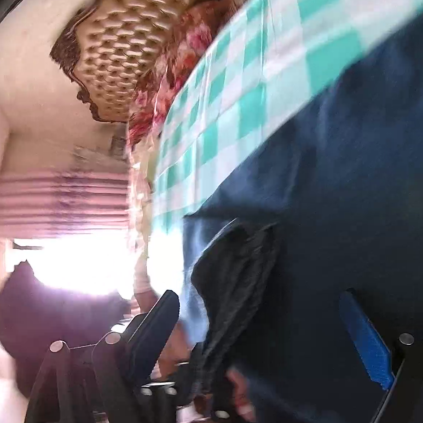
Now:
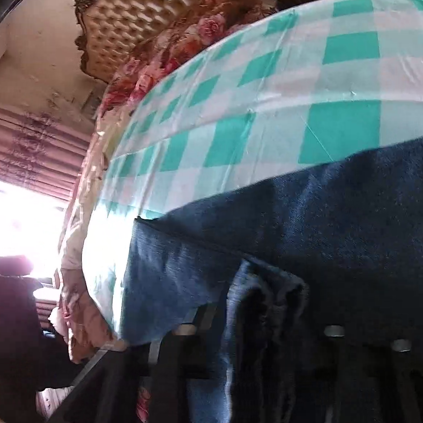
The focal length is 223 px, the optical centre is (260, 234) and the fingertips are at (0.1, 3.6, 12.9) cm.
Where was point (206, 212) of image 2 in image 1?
[249, 167]
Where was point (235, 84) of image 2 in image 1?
[241, 68]
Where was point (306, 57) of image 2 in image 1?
[287, 24]
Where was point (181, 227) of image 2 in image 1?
[231, 192]
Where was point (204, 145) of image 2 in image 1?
[233, 123]
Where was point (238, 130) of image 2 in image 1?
[257, 99]
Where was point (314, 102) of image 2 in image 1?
[307, 49]
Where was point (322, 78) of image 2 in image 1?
[305, 31]
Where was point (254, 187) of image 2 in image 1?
[281, 129]
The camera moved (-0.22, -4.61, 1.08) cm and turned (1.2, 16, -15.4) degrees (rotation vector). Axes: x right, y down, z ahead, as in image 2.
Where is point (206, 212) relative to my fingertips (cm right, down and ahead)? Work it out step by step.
Match in image 1: (249, 167)
Lens distortion: small
With the camera's turn undone = (249, 167) rotated by (-1.2, -16, 15.4) degrees = (204, 160)
Parallax in y = 160 - 212 = -52 px
Pixels from centre = 160 - 234 = -74 px
Depth = (focal length · move down - pixels from centre · move ahead) / parallax = (223 · (-4.61) - (-74) · 1.08) / (-52) = (-1028.03 - (-79.92)) / (-52) = -948.11 / (-52) = 18.2 cm
Right of the camera = (x - centre x) · depth / focal length = (206 - 260) · 18.2 / 223 = -4.4 cm
Down from the camera = (y - centre y) · depth / focal length = (212 - 234) · 18.2 / 223 = -1.8 cm
From the fingertips = (right, down, depth) - fingertips = (-4.4, -1.8, 18.2) - (0.1, 3.6, 12.9) = (-4.5, -5.4, 5.3) cm
Is that point where the fingertips would close? no
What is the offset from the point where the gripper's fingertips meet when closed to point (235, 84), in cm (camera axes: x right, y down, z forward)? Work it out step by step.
Match in image 1: (241, 68)
Lens distortion: too large to triangulate
Depth ≈ 23.3 cm
Right of the camera ≈ -3.1 cm
Down from the camera ≈ -18.9 cm
From the fingertips = (right, down, depth) - fingertips = (-3.1, -18.9, 23.3) - (0.1, 3.6, 12.9) = (-3.2, -22.5, 10.4) cm
Is that point where the fingertips would close? no
